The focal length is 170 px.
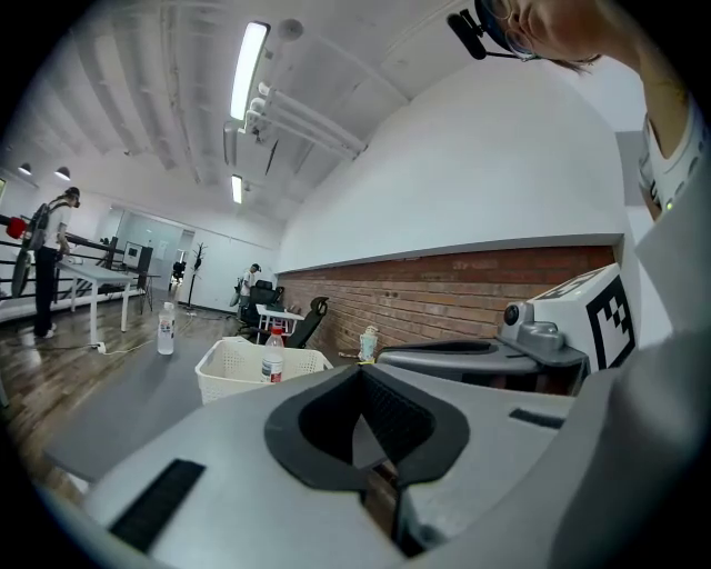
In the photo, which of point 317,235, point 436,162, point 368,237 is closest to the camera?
point 436,162

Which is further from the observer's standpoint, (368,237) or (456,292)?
(368,237)

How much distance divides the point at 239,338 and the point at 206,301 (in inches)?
115.23

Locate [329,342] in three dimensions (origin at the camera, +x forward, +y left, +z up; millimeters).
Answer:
(1578, 266, -594)

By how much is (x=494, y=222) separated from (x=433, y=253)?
34.5 centimetres

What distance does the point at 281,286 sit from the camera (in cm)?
396.9

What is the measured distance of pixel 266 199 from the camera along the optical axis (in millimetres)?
3790

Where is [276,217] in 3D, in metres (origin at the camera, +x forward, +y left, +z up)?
(4.716, 2.488, 2.012)

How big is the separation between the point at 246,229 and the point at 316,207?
10.096ft

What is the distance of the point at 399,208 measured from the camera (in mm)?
1008

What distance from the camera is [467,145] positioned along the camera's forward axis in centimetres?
66.0

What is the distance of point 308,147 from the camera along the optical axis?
81.02 inches

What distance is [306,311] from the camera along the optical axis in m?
2.256

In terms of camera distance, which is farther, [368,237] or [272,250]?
[272,250]

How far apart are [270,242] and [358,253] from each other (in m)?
4.424

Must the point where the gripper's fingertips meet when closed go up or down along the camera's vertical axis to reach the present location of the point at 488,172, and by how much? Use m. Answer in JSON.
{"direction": "up", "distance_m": 0.551}

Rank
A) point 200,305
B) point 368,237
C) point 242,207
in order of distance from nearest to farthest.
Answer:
point 368,237 → point 200,305 → point 242,207

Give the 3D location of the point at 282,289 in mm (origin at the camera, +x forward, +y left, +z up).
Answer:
(3658, 1690, -166)

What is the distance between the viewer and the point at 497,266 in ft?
2.010

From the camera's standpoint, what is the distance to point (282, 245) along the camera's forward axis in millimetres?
4361

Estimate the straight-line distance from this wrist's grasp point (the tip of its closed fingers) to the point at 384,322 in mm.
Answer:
1013

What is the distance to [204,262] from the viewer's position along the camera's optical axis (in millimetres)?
3637

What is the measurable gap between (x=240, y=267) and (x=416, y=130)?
5.005 meters

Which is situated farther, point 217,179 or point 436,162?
point 217,179

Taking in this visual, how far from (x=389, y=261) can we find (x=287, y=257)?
9.360 feet

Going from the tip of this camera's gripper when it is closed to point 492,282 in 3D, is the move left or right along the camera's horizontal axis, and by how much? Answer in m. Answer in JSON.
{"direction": "right", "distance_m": 0.588}

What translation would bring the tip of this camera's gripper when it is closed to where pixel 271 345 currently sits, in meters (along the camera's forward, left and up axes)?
(0.356, 0.269, -0.140)
